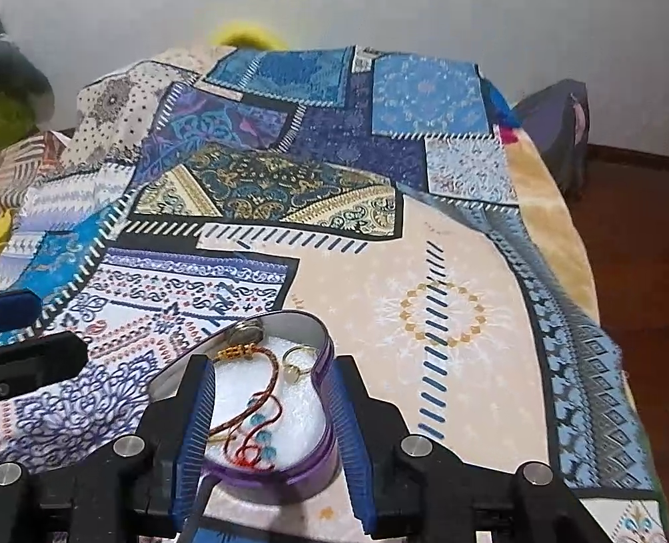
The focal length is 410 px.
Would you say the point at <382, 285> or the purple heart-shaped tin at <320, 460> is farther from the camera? The point at <382, 285>
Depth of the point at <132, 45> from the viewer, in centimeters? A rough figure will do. 125cm
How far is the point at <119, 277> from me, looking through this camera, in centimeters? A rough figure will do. 31cm
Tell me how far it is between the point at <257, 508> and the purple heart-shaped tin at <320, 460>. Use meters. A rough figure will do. 0.04m
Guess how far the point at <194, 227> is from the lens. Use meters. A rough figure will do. 0.33m
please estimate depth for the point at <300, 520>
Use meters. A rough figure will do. 0.16m
